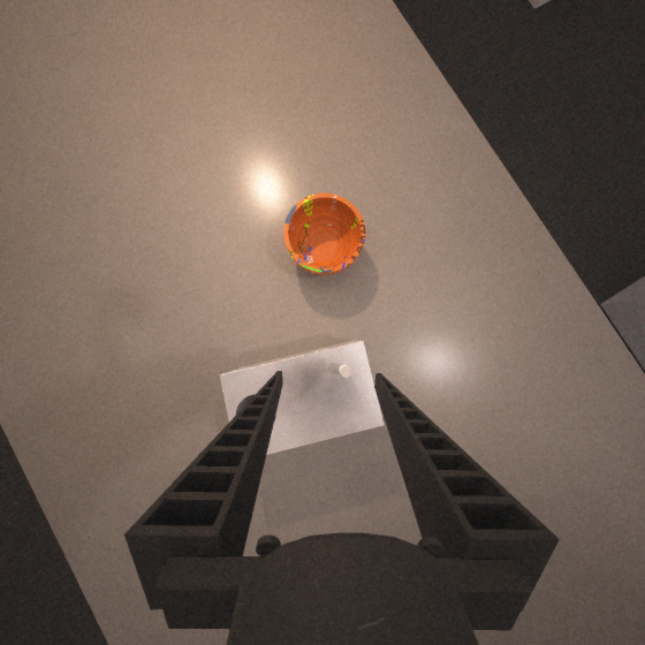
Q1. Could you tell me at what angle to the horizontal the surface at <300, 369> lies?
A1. about 0 degrees

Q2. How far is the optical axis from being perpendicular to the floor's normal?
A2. about 86 degrees

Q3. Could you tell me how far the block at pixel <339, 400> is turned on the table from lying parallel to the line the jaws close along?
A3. about 15 degrees

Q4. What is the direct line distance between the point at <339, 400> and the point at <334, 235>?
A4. about 7 inches

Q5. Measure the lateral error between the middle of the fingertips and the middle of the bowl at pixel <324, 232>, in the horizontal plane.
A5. about 5 inches

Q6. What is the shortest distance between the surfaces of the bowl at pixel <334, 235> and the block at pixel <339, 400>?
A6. about 3 inches

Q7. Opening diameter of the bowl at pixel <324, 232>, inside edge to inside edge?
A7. about 3 inches

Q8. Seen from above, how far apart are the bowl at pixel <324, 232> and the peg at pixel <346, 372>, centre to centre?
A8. about 5 inches

